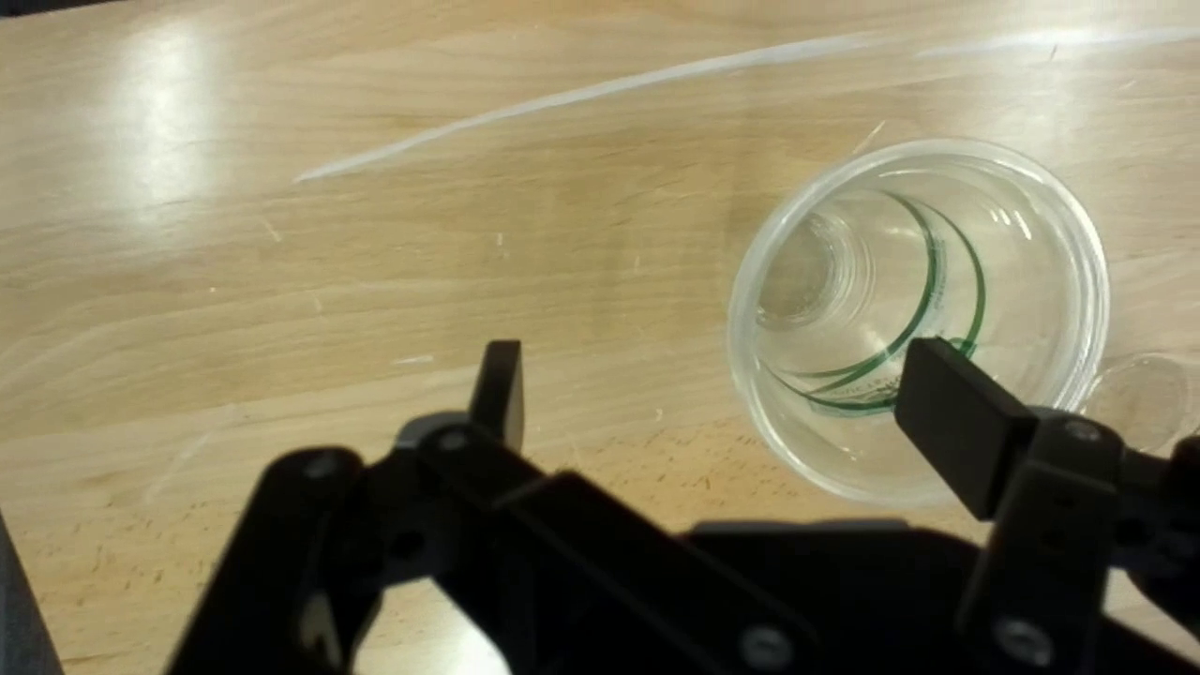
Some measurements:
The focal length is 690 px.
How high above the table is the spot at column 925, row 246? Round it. 0 centimetres
